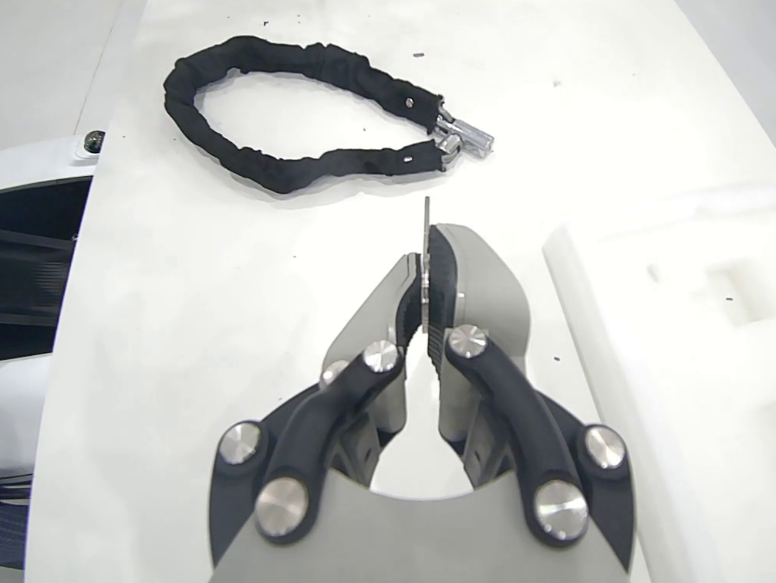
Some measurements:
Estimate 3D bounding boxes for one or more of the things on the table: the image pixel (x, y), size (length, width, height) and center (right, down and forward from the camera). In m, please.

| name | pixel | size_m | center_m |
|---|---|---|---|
| black strap loop | [333, 65] | [0.239, 0.144, 0.027] | [-0.070, -0.145, 0.303] |

